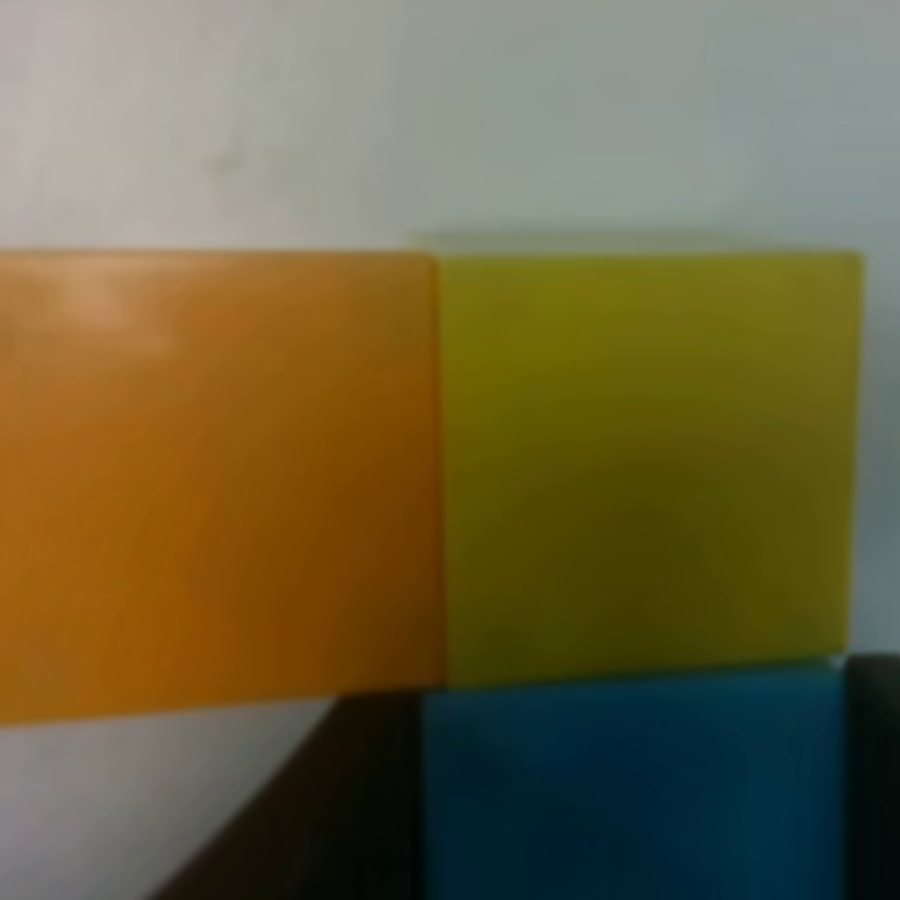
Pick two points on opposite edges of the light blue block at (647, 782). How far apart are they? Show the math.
Physical span ~ 4.1 cm
Endpoints: (426, 782), (842, 782)
Span in pixels = 842 - 426 = 416 px
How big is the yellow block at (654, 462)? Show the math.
Physical span ~ 3.9 cm
Endpoints: (650, 255), (659, 669)
Span in pixels = sqrt((659 - 650)**2 + (669 - 255)**2) = 414 px
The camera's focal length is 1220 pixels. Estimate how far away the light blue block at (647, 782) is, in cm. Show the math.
Depth = focal length * physical span / span in pixels = 1220 * 4.1 / 416 = 12.0 cm
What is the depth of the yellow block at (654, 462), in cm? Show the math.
Depth = focal length * physical span / span in pixels = 1220 * 3.9 / 414 = 11.5 cm
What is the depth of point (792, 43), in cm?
14.8
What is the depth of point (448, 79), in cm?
14.0
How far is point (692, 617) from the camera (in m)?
0.116
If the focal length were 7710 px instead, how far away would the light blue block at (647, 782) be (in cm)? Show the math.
Depth = focal length * physical span / span in pixels = 7710 * 4.1 / 416 = 76.0 cm
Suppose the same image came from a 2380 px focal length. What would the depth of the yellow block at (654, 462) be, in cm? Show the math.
Depth = focal length * physical span / span in pixels = 2380 * 3.9 / 414 = 22.4 cm
